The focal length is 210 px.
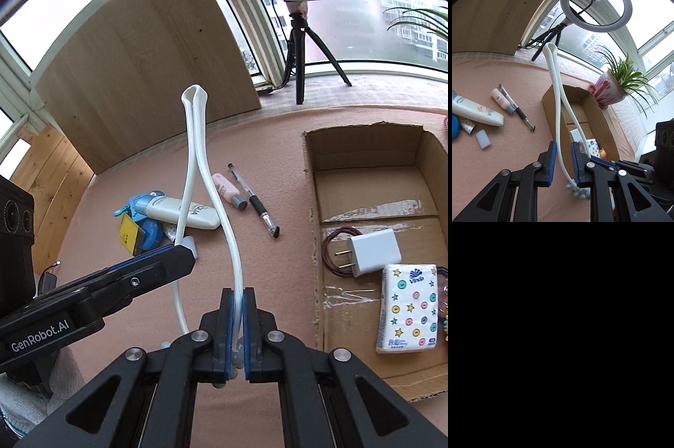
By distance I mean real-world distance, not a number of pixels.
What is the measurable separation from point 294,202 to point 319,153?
0.070 meters

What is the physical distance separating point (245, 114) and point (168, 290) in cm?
36.2

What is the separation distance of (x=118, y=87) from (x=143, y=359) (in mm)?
534

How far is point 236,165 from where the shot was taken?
12.65 inches

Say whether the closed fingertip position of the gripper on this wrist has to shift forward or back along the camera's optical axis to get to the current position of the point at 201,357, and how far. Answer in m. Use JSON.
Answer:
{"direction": "back", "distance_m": 0.059}

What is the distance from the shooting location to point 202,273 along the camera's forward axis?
0.252 metres

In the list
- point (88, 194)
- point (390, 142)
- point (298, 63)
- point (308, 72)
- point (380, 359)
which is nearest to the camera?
point (380, 359)

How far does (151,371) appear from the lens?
5.9 cm

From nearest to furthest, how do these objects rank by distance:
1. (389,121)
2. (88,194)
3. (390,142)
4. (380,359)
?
(380,359) → (390,142) → (389,121) → (88,194)

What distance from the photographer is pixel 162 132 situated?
18.52 inches

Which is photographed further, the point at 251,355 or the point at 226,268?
the point at 226,268

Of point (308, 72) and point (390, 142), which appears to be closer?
point (390, 142)

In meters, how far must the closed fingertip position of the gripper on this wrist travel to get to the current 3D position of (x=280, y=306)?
0.089

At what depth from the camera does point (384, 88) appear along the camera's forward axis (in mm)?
292

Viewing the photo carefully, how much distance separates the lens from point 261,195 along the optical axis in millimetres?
272

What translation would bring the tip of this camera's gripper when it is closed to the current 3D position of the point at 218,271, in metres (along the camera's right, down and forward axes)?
(-0.016, 0.009, 0.118)

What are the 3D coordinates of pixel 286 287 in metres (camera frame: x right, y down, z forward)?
(0.062, 0.064, 0.201)

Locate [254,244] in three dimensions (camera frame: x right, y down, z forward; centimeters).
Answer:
(3.6, 2.3, 24.1)

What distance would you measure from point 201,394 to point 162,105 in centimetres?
52.3

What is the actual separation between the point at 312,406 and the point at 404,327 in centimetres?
13.4

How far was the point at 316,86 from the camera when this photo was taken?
37.1 centimetres

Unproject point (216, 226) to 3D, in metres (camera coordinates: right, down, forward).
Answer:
(-0.009, 0.004, 0.256)

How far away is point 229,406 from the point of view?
15.7 cm

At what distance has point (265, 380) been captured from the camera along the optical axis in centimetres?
6.1

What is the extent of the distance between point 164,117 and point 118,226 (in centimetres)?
26.6

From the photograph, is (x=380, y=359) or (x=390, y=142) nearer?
(x=380, y=359)

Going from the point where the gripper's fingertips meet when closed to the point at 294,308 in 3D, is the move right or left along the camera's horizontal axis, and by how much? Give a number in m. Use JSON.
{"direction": "right", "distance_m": 0.058}
